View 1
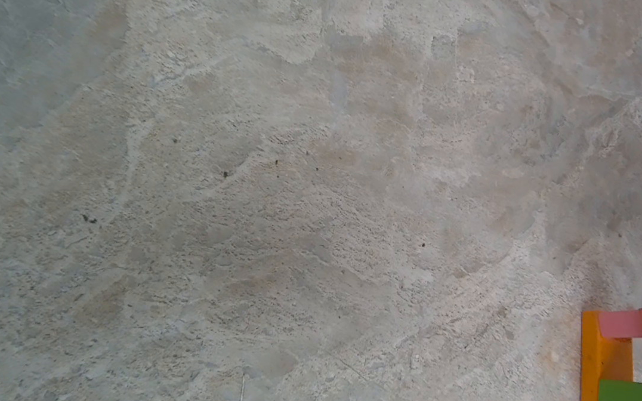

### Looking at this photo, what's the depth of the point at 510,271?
22.9 cm.

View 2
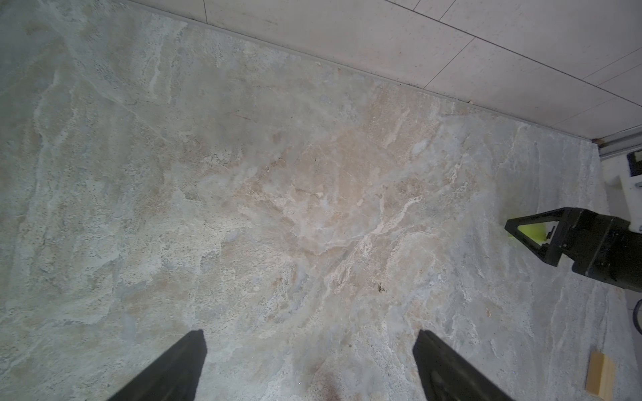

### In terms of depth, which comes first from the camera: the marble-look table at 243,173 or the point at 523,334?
The marble-look table at 243,173.

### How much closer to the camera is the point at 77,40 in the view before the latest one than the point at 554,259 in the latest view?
5.5 cm.

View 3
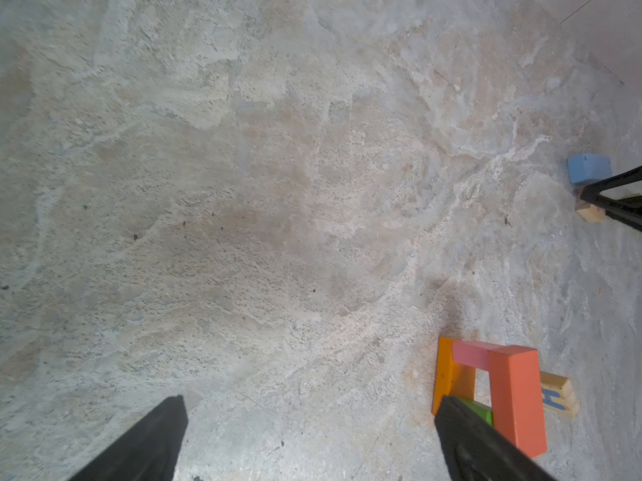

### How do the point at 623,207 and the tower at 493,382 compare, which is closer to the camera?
The tower at 493,382.

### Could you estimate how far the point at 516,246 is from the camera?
28.1 cm.

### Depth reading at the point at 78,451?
12.3 cm.

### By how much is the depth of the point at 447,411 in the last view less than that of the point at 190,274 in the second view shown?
13.6 cm.

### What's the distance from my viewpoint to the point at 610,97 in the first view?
28.8 cm.

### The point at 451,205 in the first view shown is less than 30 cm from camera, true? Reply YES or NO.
YES.

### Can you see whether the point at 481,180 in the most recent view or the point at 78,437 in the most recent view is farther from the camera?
The point at 481,180 in the most recent view.

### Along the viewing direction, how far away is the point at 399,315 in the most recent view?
21.2 cm.

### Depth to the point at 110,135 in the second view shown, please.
22.0 cm.

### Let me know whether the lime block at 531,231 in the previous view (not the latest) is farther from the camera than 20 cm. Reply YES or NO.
YES.

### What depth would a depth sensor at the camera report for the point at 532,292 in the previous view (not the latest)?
34.9 cm.

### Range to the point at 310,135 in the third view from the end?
22.8 cm.

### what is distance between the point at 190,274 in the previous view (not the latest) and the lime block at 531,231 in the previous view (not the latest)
46.9 cm.

